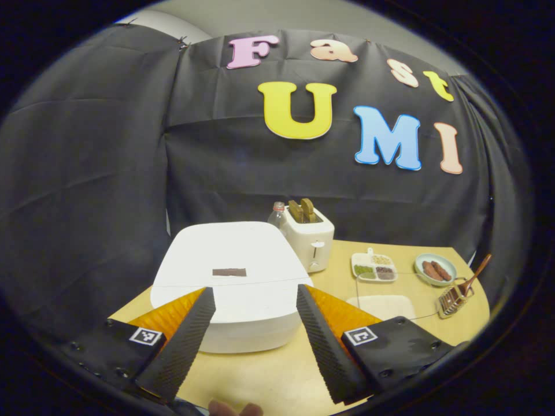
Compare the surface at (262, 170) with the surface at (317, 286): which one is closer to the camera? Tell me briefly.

Should be the surface at (317, 286).

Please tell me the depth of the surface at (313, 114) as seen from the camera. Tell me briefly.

The depth is 74.0 cm.

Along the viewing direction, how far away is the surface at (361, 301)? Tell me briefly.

Its depth is about 41.5 cm.

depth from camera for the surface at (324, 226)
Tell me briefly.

That's 54.4 cm.

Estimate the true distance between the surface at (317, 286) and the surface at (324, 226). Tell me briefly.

roughly 21.0 cm

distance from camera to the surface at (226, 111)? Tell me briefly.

I'd estimate 77.7 cm.

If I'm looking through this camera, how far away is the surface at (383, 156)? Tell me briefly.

That's 74.1 cm.

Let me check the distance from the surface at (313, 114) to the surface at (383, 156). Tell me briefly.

~39.0 cm

